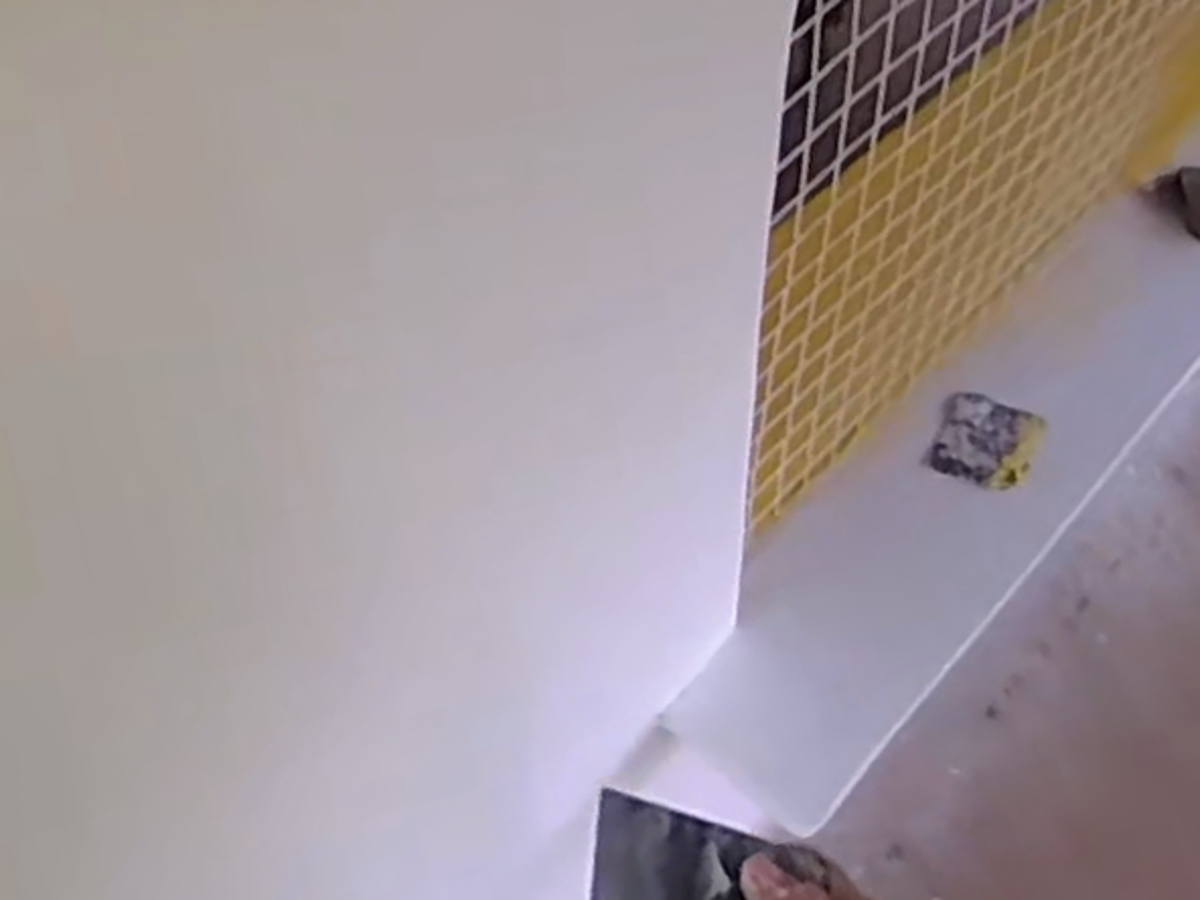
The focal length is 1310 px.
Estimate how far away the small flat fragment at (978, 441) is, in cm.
166.2
